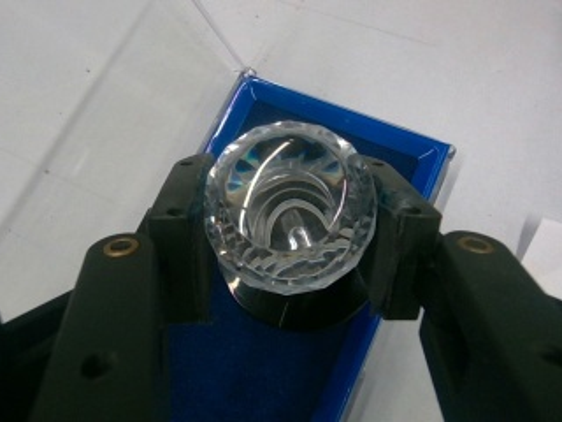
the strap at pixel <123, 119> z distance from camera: No strap in this image.
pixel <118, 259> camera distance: 0.072 metres.
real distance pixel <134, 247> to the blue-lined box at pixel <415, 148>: 0.105 metres.
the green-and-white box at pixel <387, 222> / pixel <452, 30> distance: No green-and-white box in view.
